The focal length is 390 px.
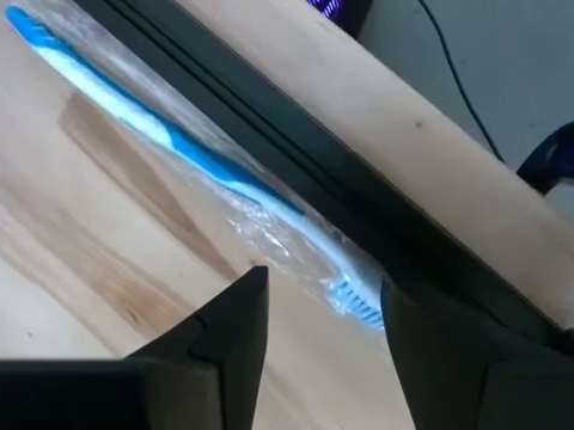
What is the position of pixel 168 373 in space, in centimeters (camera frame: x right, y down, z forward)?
(-1.3, 1.7, 4.1)

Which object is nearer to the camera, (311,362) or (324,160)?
(324,160)

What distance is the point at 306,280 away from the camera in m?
0.140

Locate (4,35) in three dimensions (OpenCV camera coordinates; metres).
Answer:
(-0.114, -0.072, 0.155)

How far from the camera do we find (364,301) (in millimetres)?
132

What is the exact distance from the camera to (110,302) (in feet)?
0.539

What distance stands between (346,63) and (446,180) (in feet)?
0.155

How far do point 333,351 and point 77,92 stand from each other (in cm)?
14.0

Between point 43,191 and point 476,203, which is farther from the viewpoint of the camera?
point 43,191

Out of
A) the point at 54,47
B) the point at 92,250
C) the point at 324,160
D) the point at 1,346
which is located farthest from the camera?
the point at 1,346

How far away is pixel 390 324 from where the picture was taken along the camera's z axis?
96mm

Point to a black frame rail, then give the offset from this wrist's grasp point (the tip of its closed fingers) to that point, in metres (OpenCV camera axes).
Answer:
[300, 155], offset (-0.007, -0.036, 0.007)

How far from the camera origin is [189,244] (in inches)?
5.91

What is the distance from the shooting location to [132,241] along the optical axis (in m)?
0.156

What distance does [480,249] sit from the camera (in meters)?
0.116

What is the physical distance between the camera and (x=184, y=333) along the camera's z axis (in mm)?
67

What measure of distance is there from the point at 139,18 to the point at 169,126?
3.4 cm
